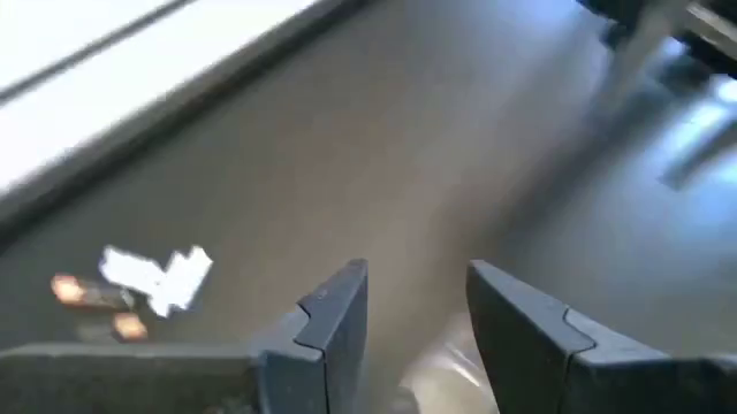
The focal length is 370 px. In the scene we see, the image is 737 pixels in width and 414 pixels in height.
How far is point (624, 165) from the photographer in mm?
372

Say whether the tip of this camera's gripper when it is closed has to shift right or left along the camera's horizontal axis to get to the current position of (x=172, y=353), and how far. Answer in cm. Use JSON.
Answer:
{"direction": "left", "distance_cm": 2.9}

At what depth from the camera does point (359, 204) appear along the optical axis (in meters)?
0.328

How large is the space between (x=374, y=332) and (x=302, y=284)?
68 mm

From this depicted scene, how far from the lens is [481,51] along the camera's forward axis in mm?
420

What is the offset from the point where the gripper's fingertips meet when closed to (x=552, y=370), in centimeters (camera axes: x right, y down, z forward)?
(1.9, 0.7, -5.0)

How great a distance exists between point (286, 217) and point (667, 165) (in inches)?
15.10

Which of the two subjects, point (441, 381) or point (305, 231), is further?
point (305, 231)

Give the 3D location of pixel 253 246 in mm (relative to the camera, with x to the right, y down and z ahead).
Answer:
(-96, 29, 304)

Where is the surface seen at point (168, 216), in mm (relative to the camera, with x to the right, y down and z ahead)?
(-169, 5, 308)

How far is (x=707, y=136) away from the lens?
39.8 centimetres

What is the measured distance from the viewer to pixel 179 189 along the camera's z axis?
0.319 meters

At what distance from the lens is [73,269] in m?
0.284

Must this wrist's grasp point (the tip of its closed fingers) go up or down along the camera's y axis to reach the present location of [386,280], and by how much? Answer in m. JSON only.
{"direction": "down", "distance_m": 0.037}

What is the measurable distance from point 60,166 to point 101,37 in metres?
0.154

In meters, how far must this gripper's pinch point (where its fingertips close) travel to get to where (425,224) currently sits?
0.219

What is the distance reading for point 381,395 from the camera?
0.880 feet

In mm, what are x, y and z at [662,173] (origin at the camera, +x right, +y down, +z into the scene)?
(294, -38, 372)

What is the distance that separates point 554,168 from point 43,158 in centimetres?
45.3

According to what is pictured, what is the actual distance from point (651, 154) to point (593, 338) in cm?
41.6

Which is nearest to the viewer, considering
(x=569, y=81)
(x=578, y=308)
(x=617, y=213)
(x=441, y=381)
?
(x=441, y=381)

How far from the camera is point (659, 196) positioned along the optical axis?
361mm

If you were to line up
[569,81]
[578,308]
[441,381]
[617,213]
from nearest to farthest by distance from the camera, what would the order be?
1. [441,381]
2. [578,308]
3. [617,213]
4. [569,81]

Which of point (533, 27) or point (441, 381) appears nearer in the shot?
point (441, 381)

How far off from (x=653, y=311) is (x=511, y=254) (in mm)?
127

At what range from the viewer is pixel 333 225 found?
0.318m

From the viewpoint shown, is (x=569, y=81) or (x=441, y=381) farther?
(x=569, y=81)
